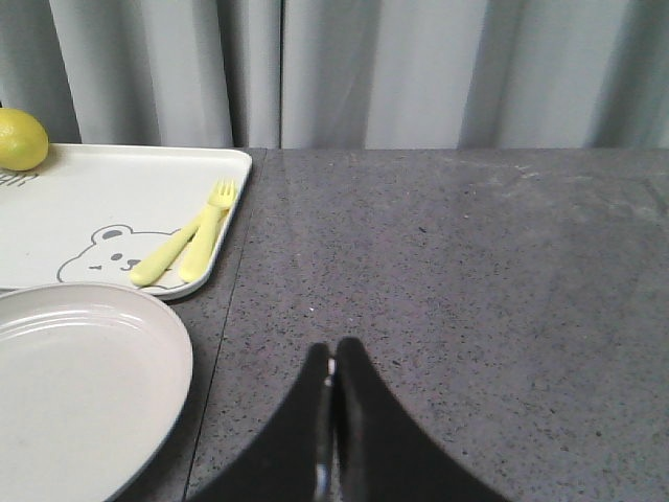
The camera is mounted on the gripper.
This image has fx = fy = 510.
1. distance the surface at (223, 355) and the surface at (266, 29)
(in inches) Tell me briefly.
distance from the surface at (223, 355) to the surface at (266, 29) is roughly 15.1 in
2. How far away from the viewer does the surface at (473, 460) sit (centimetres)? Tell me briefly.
The surface at (473, 460) appears at a camera distance of 29.6 cm.
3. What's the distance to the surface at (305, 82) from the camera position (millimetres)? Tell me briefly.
In camera coordinates, the surface at (305, 82) has a depth of 615 mm.
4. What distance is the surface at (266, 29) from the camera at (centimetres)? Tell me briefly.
From the lens, the surface at (266, 29) is about 58.0 cm away.
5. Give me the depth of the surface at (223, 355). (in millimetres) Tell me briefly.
The surface at (223, 355) has a depth from the camera of 360 mm.
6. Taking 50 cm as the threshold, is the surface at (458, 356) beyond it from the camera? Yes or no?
No
